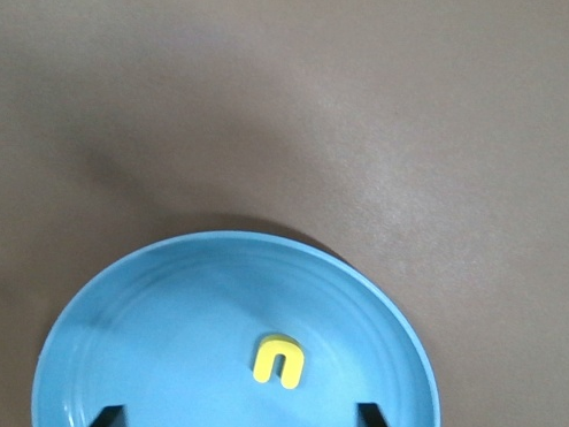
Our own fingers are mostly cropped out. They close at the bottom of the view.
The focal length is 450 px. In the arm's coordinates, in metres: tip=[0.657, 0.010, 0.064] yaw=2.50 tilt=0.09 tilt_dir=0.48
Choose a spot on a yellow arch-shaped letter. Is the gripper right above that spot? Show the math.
Yellow arch-shaped letter: pixel (275, 345)
Going straight down, the gripper lands at: (253, 348)
Gap right in the image ≈ 0.012 m
Gap up in the image ≈ 0.003 m
Image right, in the arm's axes = (cos(yaw), sin(yaw)) = (cos(2.50), sin(2.50)) = (-0.801, 0.598)
Image up, in the arm's axes = (-sin(yaw), cos(yaw)) = (-0.598, -0.801)
Move = gap right × image right + gap up × image up = 0.012 × (-0.801, 0.598) + 0.003 × (-0.598, -0.801) = (-0.011, 0.005) m
Target = tip + move = (0.657, 0.010) + (-0.011, 0.005) = (0.646, 0.015) m
Length of the move = √((-0.011)² + 0.005²) = 0.012 m
Lined up (within 0.02 m)? 0.012 < 0.02, so yes
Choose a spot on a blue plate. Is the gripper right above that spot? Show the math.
Blue plate: pixel (160, 337)
Going straight down, the gripper lands at: (253, 348)
Gap right in the image ≈ -0.046 m
Gap up in the image ≈ 0.005 m
Image right, in the arm's axes = (cos(yaw), sin(yaw)) = (cos(2.50), sin(2.50)) = (-0.801, 0.598)
Image up, in the arm's axes = (-sin(yaw), cos(yaw)) = (-0.598, -0.801)
Move = gap right × image right + gap up × image up = -0.046 × (-0.801, 0.598) + 0.005 × (-0.598, -0.801) = (0.034, -0.032) m
Target = tip + move = (0.657, 0.010) + (0.034, -0.032) = (0.691, -0.022) m
Length of the move = √(0.034² + (-0.032)²) = 0.047 m
Lined up (within 0.02 m)? 0.047 ≥ 0.02, so no
